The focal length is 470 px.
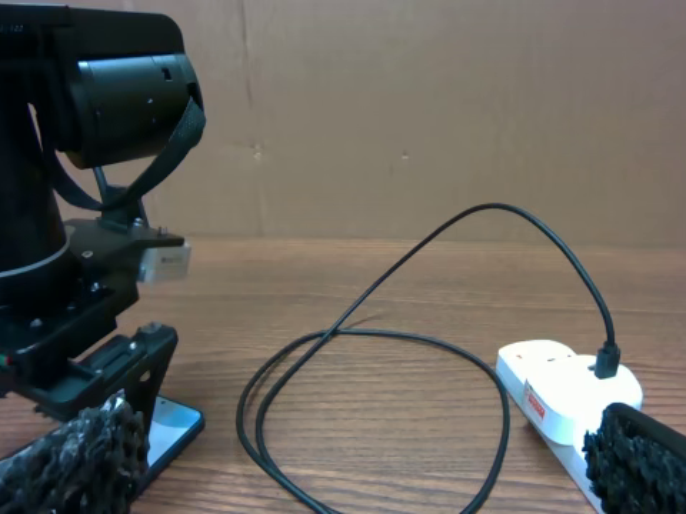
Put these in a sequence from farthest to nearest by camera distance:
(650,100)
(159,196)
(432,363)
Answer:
1. (159,196)
2. (650,100)
3. (432,363)

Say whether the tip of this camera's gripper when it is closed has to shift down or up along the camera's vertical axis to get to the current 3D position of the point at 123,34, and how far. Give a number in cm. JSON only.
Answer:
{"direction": "up", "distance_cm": 13.1}

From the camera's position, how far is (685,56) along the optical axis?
1.620 feet

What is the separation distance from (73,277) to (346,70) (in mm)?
414

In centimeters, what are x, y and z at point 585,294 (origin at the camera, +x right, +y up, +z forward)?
(26.1, -4.1, 48.0)

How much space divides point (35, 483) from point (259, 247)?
0.556 metres

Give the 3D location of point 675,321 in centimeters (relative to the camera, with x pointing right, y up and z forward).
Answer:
(32.6, -6.4, 43.0)

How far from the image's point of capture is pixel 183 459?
0.314 m

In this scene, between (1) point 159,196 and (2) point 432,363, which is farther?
(1) point 159,196

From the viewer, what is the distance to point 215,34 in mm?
553

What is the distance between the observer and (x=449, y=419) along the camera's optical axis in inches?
13.15

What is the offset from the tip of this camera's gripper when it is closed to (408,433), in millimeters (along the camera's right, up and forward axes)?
(40, -90, 230)

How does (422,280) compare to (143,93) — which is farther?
(422,280)

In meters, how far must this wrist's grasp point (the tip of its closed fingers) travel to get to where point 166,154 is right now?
0.178

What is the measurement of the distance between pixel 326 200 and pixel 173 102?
402mm

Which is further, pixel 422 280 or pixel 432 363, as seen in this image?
pixel 422 280

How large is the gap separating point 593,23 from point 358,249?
377 millimetres

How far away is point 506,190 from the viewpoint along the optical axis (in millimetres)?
584

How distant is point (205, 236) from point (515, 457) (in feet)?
1.633

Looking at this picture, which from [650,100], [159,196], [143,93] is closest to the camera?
[143,93]

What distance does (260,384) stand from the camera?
0.378 meters

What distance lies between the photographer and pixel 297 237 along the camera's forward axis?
0.645m

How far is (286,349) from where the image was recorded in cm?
41.5

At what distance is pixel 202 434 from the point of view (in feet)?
1.090

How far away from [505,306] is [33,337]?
0.396 meters

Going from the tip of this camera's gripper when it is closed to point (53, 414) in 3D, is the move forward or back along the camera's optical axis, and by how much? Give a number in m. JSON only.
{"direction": "forward", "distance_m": 0.115}

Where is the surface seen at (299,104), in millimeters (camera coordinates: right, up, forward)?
(-53, 187, 573)
